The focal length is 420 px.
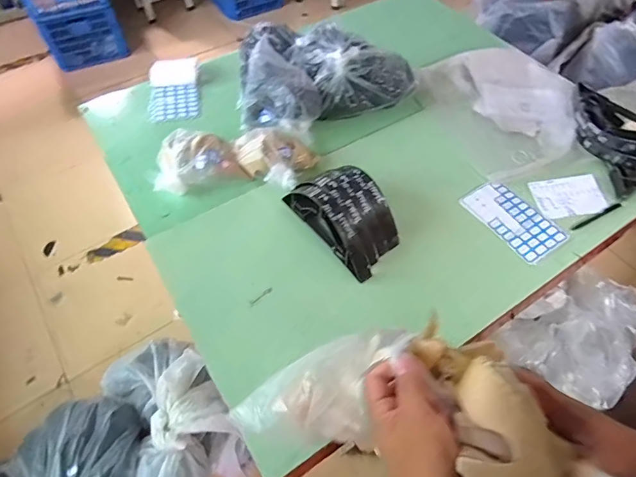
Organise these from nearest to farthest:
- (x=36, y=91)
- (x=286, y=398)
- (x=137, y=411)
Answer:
(x=286, y=398) → (x=137, y=411) → (x=36, y=91)

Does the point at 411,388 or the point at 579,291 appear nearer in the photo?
the point at 411,388

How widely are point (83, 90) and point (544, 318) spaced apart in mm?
2192

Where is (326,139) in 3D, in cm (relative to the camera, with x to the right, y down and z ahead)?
(2.1, -24.6, 103.9)

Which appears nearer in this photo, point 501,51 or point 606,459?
point 606,459

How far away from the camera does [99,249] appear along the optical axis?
1695 millimetres

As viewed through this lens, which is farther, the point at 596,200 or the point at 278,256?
the point at 596,200

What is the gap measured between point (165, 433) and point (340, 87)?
1.008 m

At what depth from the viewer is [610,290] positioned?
898 millimetres

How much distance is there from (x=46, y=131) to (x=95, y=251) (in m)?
0.725

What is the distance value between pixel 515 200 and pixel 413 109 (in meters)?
0.365

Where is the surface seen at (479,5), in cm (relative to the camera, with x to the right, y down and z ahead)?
(73.0, -105.5, 189.5)

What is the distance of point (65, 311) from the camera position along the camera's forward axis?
1555mm

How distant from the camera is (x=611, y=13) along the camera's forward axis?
1851mm

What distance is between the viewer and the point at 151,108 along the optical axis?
3.525ft

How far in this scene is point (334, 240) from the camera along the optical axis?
80.0 centimetres

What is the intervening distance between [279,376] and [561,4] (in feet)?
6.106

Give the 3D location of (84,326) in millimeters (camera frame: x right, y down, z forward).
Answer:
(-856, 321, 1533)

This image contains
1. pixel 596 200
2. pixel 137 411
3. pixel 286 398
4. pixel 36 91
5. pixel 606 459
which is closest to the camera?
pixel 606 459

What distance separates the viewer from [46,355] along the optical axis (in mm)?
1468

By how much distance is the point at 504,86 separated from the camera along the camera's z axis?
3.615 ft

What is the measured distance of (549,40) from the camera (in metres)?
1.677

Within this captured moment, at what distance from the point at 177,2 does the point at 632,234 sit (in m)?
2.635
